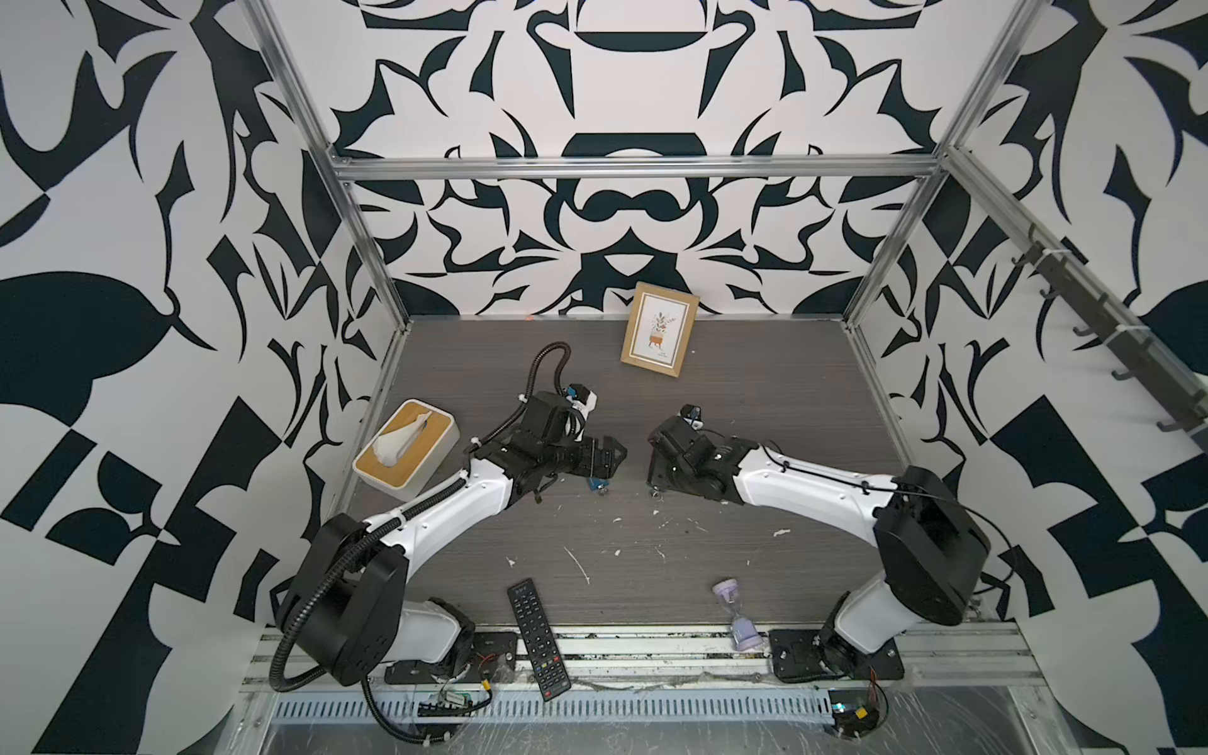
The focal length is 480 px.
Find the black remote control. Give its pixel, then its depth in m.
(550, 674), 0.730 m
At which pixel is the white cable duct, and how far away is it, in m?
(324, 706), 0.714 m
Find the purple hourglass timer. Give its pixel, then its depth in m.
(746, 639), 0.747 m
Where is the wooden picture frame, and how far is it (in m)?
(659, 326), 1.097 m
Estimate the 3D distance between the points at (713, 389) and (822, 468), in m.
0.553
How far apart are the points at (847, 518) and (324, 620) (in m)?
0.519
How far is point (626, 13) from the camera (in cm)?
77.0
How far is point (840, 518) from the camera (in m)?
0.518
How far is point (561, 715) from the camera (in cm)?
71.1
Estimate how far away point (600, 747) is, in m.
0.688
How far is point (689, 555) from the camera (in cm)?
86.3
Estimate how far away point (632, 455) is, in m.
0.833
